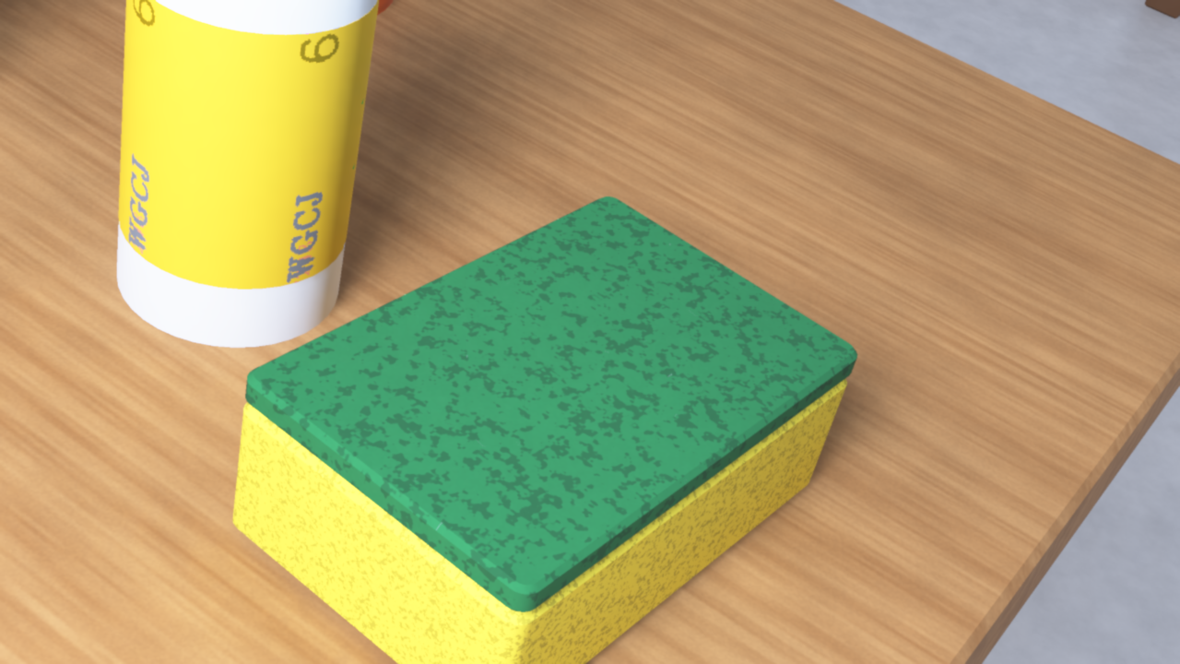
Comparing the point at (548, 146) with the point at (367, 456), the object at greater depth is the point at (548, 146).
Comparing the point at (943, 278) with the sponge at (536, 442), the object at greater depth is the point at (943, 278).
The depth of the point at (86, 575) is 28.0 centimeters.
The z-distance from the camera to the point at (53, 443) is 30.3 centimeters.
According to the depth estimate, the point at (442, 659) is 26.7 centimeters from the camera.
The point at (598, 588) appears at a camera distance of 27.0 centimeters.
